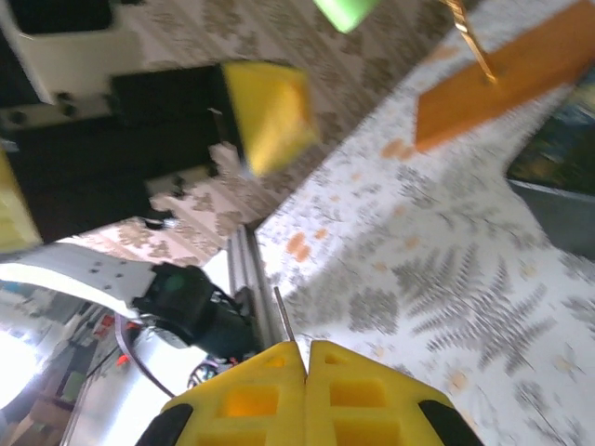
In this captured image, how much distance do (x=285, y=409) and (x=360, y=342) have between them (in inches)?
12.35

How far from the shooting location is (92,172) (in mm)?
168

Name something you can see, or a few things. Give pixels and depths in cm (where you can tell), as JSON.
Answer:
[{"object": "key", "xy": [285, 321]}, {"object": "orange board", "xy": [503, 79], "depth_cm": 41.7}]

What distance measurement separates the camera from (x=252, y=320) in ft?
1.680

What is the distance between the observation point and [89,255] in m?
0.436

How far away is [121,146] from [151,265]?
301 mm

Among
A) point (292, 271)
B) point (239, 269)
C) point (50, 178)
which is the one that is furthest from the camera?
point (239, 269)

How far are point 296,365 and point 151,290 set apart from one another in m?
0.390

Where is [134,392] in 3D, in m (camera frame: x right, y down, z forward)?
(-0.307, 0.314, 0.664)

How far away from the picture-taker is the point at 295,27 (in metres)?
0.644

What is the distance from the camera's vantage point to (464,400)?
257 millimetres

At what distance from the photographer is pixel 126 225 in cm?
72.6

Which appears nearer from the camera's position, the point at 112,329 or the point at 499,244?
the point at 499,244

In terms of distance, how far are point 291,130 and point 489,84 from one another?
384mm

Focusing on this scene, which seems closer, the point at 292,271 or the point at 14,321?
the point at 292,271

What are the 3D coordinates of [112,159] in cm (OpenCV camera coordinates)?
(-9.0, -3.0, 17.3)

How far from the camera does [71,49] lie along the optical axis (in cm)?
16.1

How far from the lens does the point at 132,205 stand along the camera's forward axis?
178 mm
